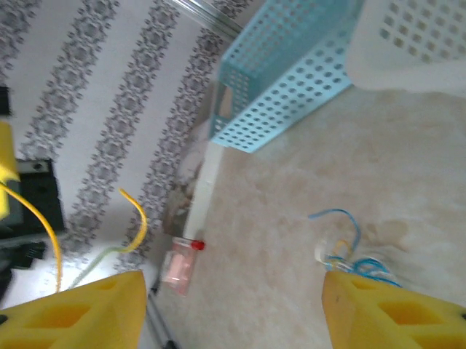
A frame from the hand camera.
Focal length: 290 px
<question>Left or right of the claw is the light blue basket seen at 288,80?</question>
<answer>Right, judging by the image.</answer>
<question>What three-part shift, in the hand's frame, reaches the white basket seen at 408,43?</question>
<answer>Move the gripper 0.135 m right, 0.070 m up and 0.171 m forward.</answer>
<question>Teleop check — nudging the hand 0.7 m forward, would it still be short of the light blue basket seen at 288,80? (Y/N)</question>
<answer>N</answer>
